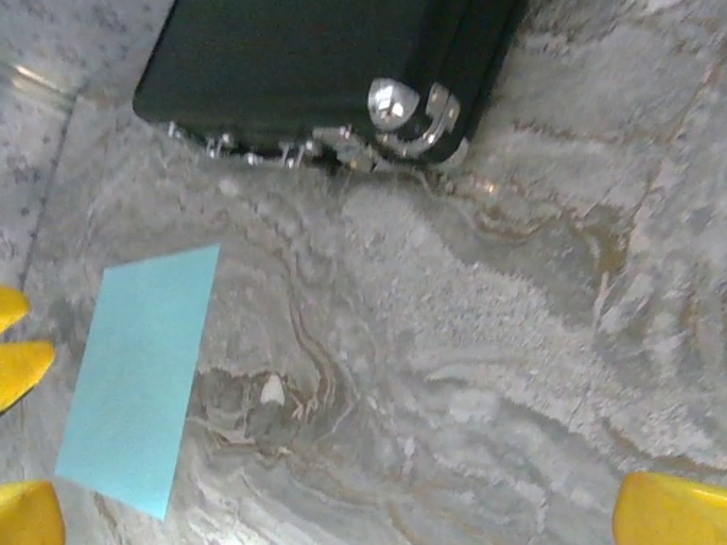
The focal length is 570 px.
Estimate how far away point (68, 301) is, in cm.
60.7
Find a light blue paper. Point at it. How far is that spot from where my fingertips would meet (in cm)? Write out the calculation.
Where the fingertips would meet: at (339, 505), depth ≈ 9.3 cm
Light blue paper: at (120, 445), depth ≈ 44.4 cm
Ahead = object depth - fingertip depth = 44.4 - 9.3 = 35.1 cm
Right of the fingertips ≈ -16.9 cm
Down from the fingertips ≈ 8.7 cm
Distance = √(ahead² + right² + down²) = √(35.1² + (-16.9)² + 8.7²) = 39.9 cm
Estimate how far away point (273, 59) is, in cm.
30.9
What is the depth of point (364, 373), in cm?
29.2
